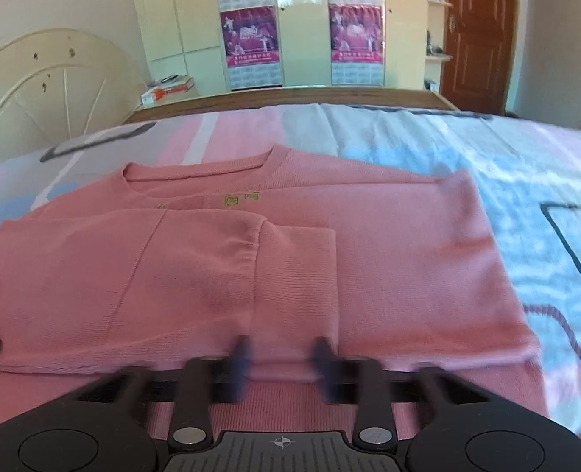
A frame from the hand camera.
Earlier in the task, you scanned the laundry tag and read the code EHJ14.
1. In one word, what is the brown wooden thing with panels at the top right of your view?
Door
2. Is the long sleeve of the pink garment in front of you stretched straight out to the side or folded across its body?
The sleeve is folded across the body of the garment.
3. depth check: the bed @ (516, 166) vs the spot at (419, 294), which is farther
The bed @ (516, 166)
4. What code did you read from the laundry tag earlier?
The code I read from the laundry tag was EHJ14.
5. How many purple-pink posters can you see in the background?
Two posters
